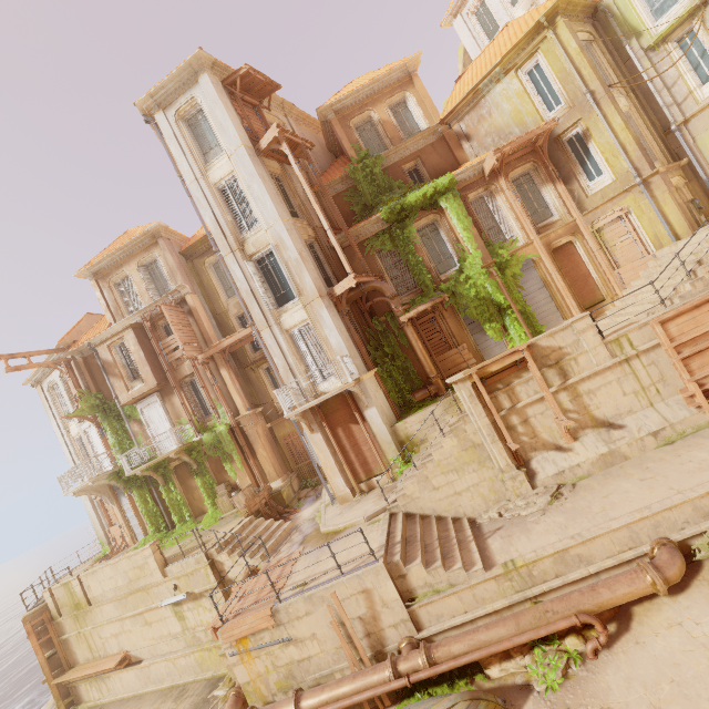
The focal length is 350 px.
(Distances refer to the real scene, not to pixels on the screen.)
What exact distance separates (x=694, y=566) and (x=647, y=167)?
594 inches

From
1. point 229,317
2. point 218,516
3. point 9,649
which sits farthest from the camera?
point 9,649

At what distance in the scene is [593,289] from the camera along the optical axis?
17078 mm

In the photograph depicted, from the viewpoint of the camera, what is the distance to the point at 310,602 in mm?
9758

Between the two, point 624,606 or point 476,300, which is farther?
point 476,300

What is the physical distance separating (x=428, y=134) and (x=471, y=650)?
2236 cm

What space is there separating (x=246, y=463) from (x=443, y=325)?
13.5m

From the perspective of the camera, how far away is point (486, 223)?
17438mm

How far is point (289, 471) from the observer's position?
70.3 ft

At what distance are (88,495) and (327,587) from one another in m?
22.2

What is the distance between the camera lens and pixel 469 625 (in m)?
9.20

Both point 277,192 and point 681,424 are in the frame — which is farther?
point 277,192

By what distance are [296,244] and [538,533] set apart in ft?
45.1

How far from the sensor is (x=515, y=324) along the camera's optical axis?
1641 centimetres

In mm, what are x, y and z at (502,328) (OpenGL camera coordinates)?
(7092, 1248, -17000)

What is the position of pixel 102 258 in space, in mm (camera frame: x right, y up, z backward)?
(-15019, 5710, -21125)

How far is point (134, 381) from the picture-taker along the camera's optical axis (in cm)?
2128

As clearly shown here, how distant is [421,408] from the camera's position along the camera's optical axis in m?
15.4

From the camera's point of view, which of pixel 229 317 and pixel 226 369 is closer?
pixel 226 369

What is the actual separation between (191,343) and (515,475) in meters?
18.3

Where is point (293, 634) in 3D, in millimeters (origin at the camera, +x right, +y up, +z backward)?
(-1707, -7767, -9844)

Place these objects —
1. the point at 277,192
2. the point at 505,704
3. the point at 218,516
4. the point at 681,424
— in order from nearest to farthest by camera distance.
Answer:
the point at 505,704, the point at 681,424, the point at 277,192, the point at 218,516

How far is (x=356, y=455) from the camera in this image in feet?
50.7
